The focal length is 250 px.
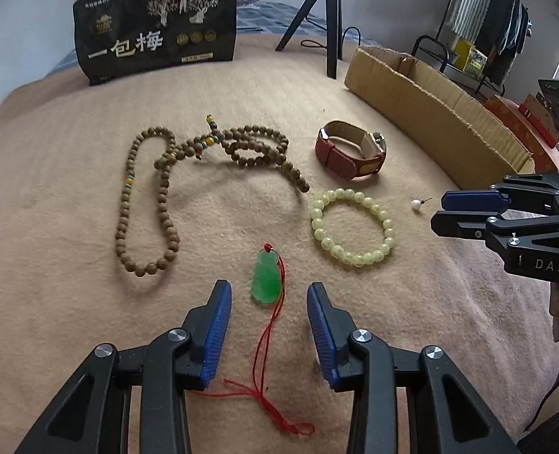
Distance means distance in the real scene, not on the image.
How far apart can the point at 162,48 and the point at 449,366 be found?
0.416 meters

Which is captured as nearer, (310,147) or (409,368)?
(409,368)

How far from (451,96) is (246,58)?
1.094 feet

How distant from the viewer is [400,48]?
5.179 feet

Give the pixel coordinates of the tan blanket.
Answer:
(42,152)

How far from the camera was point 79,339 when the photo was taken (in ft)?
0.314

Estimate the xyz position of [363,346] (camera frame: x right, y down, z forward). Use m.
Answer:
(0.028, 0.040, 0.073)

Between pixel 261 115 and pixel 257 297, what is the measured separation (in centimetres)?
17.3

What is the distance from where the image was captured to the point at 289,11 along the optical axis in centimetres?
84.0

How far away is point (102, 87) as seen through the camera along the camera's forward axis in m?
0.241

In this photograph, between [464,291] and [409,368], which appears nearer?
[409,368]

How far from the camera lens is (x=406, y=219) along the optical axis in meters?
0.178

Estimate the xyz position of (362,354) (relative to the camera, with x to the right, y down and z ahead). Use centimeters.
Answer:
(2.8, 4.2, 7.2)

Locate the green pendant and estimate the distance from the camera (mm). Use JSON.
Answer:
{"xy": [263, 277], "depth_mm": 137}

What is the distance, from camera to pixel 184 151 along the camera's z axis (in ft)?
0.554

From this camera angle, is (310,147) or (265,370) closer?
(265,370)

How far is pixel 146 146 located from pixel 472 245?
0.298 metres

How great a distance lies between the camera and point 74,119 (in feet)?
0.642

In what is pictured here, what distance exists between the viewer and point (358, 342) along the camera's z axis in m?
0.075
